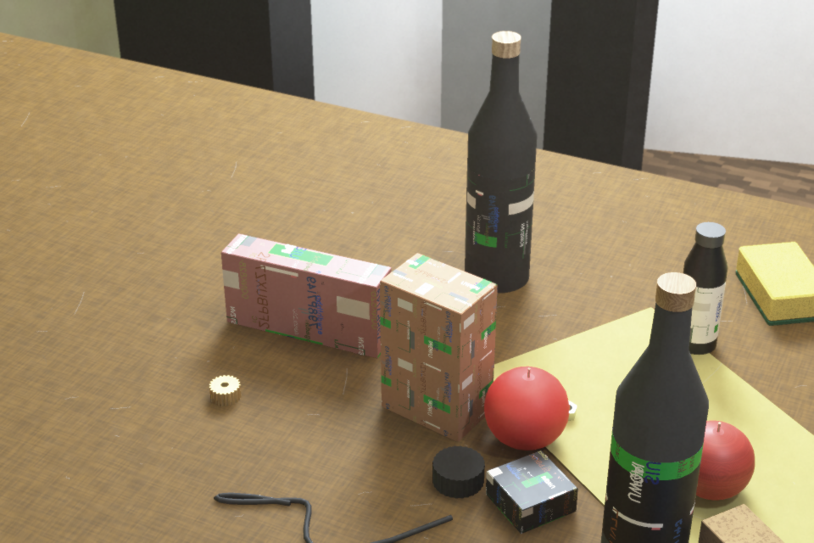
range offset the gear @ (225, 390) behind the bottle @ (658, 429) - 0.32 meters
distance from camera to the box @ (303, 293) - 1.52 meters
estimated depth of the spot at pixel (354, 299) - 1.49 meters
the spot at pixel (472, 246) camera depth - 1.61 meters
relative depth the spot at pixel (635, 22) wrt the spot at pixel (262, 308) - 1.09 meters
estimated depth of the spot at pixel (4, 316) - 1.59 meters
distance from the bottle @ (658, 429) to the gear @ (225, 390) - 0.50 meters
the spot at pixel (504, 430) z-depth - 1.36 meters
